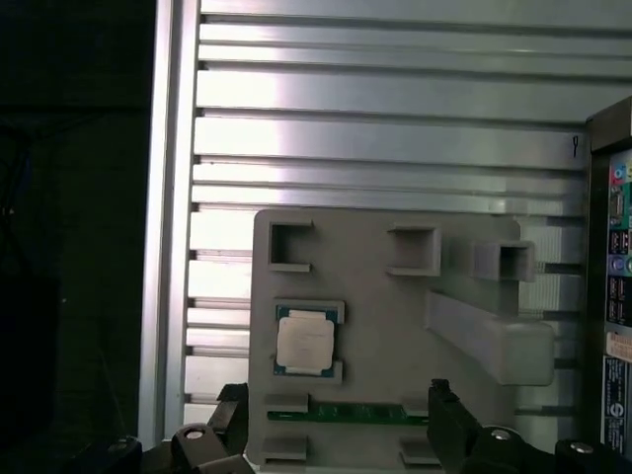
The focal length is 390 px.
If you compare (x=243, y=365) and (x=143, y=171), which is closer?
(x=243, y=365)

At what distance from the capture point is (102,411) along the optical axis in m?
1.155

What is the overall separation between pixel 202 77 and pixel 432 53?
19.4cm

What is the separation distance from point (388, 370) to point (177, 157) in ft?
0.813

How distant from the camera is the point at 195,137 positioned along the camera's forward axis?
1.079 feet

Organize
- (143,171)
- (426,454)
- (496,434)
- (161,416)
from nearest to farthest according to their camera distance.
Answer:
(496,434)
(426,454)
(161,416)
(143,171)

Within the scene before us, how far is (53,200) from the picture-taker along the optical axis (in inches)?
45.83

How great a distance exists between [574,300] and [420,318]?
13.2 centimetres

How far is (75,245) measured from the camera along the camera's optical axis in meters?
1.163

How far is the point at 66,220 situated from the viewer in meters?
1.164

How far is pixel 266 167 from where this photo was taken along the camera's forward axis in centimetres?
32.8

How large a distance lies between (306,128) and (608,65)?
0.261 metres

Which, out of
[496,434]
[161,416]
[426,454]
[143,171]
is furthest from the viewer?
[143,171]

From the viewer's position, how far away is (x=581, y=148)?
1.070ft

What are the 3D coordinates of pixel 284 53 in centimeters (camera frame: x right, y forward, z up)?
(-2.5, 32.9, 15.8)

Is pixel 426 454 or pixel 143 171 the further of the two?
pixel 143 171

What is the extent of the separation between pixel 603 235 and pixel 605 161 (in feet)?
0.193

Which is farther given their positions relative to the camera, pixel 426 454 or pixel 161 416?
pixel 161 416

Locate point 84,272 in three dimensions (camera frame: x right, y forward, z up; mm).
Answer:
(-686, 1162, -92)

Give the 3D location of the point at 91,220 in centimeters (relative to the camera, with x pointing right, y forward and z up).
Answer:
(-66.5, 116.3, 6.1)

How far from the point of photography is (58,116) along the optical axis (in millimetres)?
1152

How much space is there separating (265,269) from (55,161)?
1148mm

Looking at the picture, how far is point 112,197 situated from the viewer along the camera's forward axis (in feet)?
3.810
